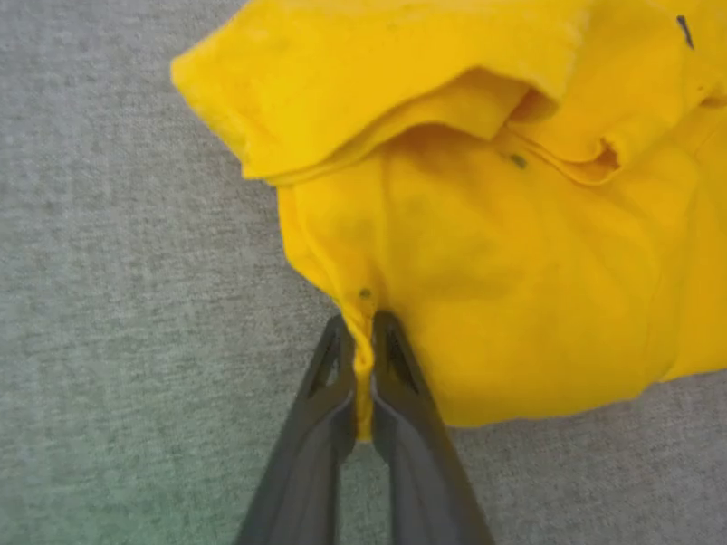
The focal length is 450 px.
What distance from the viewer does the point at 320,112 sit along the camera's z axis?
78mm

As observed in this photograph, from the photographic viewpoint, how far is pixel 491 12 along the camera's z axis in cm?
7.7

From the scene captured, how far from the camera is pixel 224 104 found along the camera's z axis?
0.083 metres

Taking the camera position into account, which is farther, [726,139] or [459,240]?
[726,139]

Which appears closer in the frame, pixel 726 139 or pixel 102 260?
pixel 102 260

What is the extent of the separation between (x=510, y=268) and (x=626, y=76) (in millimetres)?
61

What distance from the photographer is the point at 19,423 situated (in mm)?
88

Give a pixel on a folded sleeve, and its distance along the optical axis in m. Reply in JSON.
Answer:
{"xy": [365, 66], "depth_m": 0.076}

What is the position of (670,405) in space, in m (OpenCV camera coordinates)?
(0.082, 0.036, 0.116)

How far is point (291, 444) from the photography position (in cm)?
7.0

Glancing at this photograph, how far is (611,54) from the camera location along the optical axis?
10.3 centimetres

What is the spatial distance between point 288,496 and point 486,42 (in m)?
0.077

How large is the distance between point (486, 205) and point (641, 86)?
55 mm

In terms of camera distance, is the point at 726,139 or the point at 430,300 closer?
the point at 430,300

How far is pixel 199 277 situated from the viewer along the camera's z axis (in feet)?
0.325

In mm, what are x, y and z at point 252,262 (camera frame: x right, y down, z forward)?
(-25, -2, 101)

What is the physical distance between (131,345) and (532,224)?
0.087 meters

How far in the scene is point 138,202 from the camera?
3.97 inches
